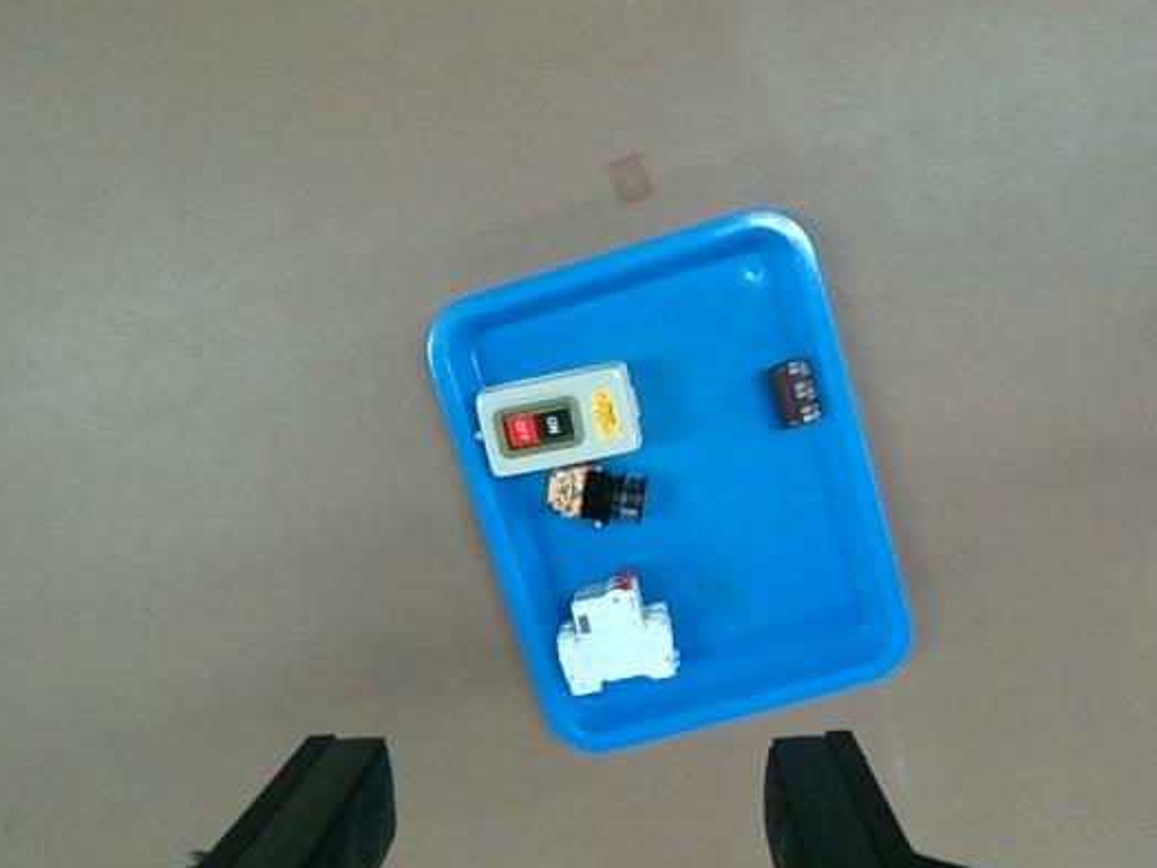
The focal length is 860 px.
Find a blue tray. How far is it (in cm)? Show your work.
Position in the image: (762, 542)
Opposite edges: (606, 254), (738, 717)
Span in pixels = √((738 - 606)² + (717 - 254)²) = 481 px
Real span ≈ 33.3 cm
Depth = focal length · real span / span in pixels = 860 · 33.3 / 481 = 59.5 cm
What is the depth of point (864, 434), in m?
0.60
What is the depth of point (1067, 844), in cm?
64.2
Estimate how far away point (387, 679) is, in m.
0.64
